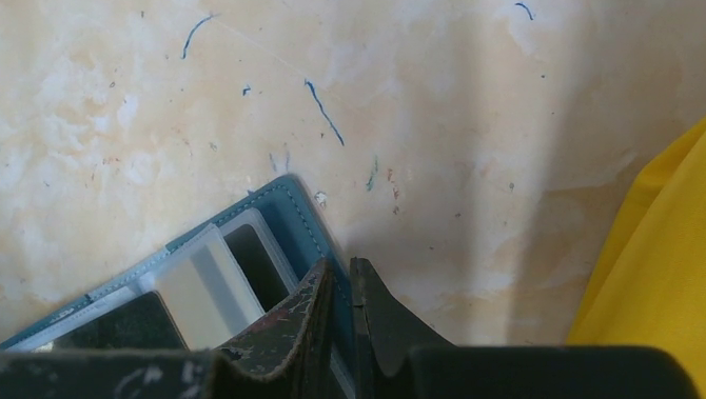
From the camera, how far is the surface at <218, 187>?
164 millimetres
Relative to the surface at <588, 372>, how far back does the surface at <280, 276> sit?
126 millimetres
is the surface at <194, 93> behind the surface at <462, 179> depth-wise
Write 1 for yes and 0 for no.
1
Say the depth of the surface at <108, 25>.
168 millimetres
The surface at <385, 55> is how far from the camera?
140 millimetres
